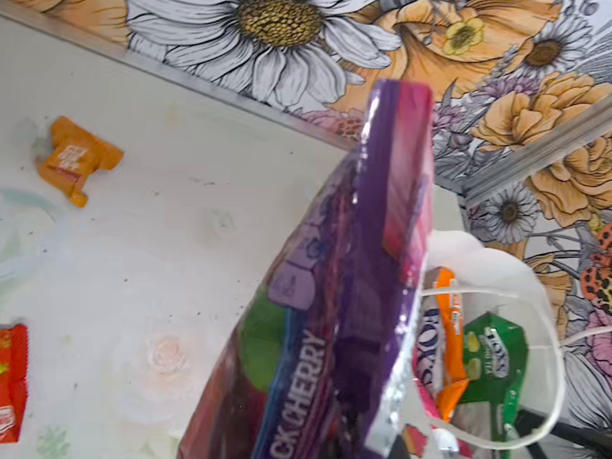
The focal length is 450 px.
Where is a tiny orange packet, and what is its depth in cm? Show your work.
Position in the image: (77, 160)
Opposite edges: (51, 185), (92, 133)
Apparent size = √((92 − 51)² + (185 − 133)²) = 66 px
Real size ≈ 6.7 cm
Depth = focal length × real size ÷ apparent size = 450 × 6.7 ÷ 66 = 45.7 cm
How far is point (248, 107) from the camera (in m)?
0.677
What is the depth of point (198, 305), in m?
0.489
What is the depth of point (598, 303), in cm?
77.8
